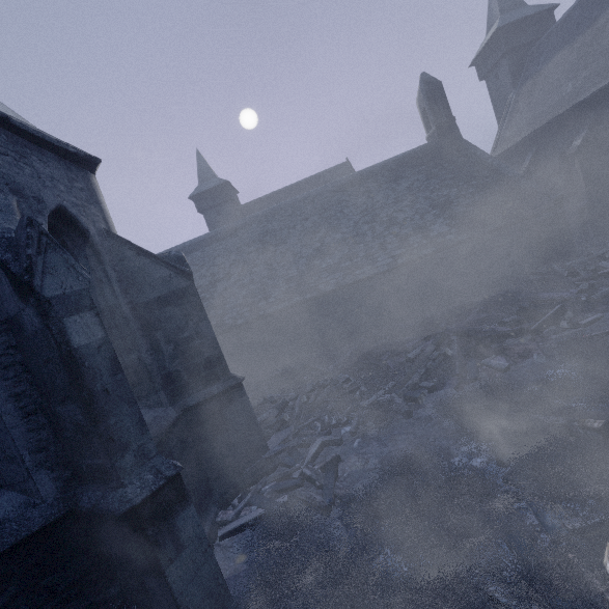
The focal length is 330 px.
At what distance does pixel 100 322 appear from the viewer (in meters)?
3.92

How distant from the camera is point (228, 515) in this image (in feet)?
20.9

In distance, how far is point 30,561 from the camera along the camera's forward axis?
371 centimetres

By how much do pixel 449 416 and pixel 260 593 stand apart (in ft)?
14.7

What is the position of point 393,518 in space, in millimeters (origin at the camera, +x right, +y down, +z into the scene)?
(1277, 3047, 4702)

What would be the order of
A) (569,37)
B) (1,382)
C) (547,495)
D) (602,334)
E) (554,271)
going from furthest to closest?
(569,37) → (554,271) → (602,334) → (547,495) → (1,382)

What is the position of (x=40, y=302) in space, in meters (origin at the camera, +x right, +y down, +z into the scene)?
(-2.76, -0.02, 3.51)

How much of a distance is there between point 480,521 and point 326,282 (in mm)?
13074

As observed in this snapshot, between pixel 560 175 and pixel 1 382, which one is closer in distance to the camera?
pixel 1 382

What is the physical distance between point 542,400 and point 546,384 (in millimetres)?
731

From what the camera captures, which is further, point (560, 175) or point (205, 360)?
point (560, 175)

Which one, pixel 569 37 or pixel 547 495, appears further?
pixel 569 37

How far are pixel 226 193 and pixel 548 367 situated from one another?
3168 cm

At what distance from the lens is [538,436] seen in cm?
525

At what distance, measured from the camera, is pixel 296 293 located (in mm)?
16823

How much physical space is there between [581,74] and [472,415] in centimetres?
2089

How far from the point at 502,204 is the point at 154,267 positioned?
16.4 meters

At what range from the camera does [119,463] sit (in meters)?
3.71

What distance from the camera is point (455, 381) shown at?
27.5ft

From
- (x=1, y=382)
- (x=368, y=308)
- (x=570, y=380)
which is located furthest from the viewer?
(x=368, y=308)

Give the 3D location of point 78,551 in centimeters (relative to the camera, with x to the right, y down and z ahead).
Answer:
(-269, 293, 396)

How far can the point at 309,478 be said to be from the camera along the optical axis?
6.68 meters

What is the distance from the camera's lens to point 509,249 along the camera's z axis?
51.6 ft
